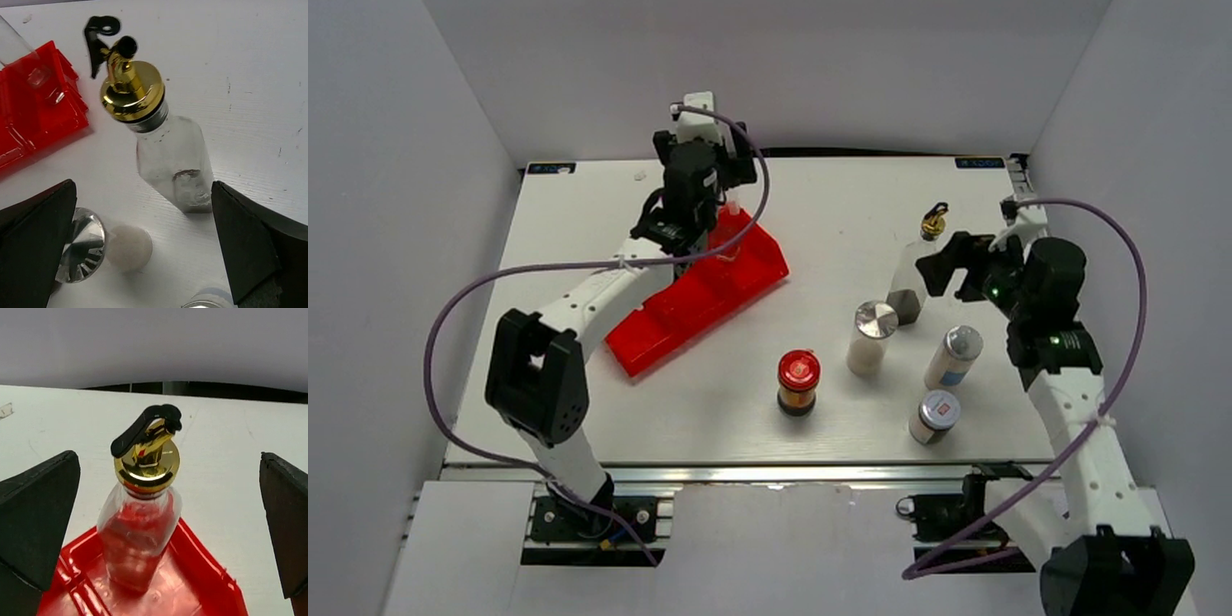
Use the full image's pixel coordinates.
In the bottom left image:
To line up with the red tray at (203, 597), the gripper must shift right.
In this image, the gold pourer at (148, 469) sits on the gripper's left.
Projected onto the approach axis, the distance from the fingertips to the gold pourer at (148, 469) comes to 5 mm.
